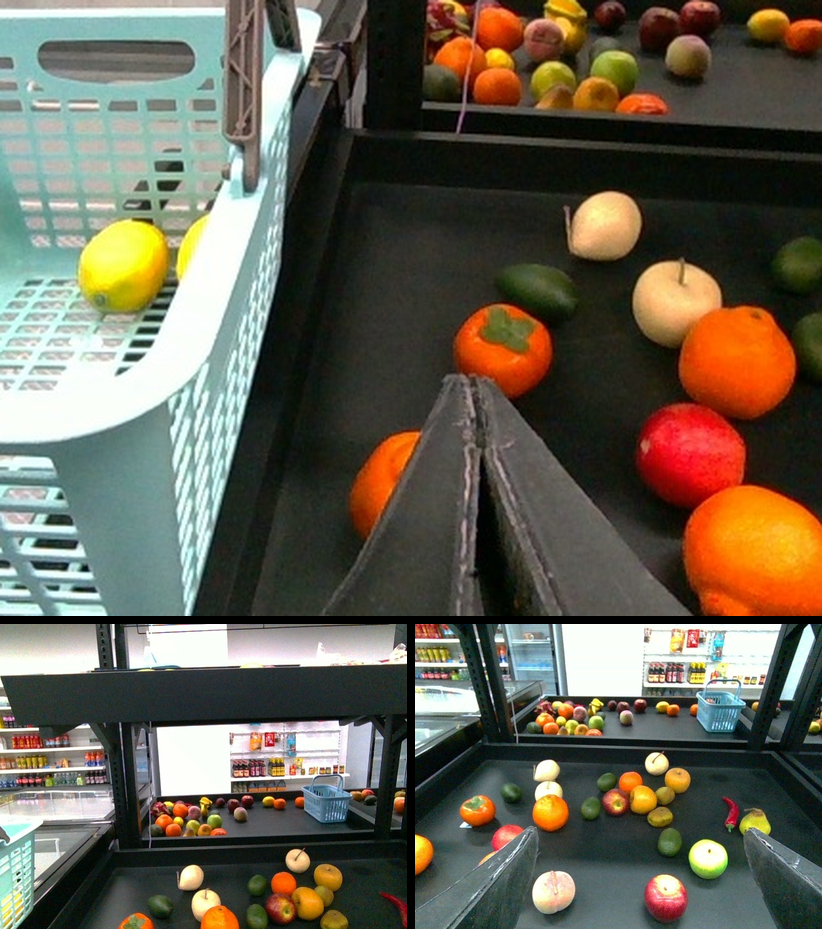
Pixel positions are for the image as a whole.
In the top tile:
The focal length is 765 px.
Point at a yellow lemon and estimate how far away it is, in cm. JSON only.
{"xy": [125, 264], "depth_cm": 50.0}
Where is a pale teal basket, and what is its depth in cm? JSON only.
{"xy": [37, 427], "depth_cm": 18.4}
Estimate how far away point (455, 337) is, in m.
0.750
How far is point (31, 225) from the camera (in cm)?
56.5
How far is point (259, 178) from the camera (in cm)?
28.5
